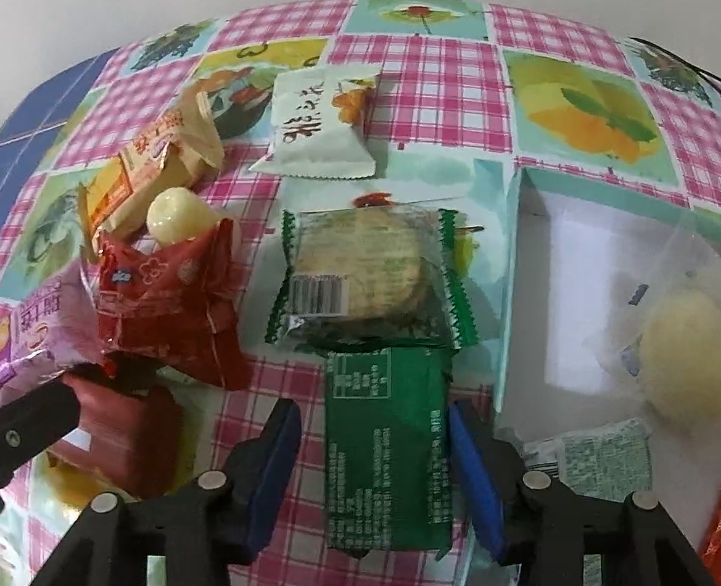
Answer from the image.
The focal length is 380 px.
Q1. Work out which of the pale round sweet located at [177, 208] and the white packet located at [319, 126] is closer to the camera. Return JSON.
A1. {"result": "pale round sweet"}

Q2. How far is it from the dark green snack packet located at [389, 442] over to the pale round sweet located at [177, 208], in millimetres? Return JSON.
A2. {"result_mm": 131}

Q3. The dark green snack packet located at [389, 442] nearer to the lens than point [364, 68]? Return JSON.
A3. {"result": true}

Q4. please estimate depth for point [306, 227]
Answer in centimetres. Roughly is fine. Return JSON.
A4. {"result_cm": 16}

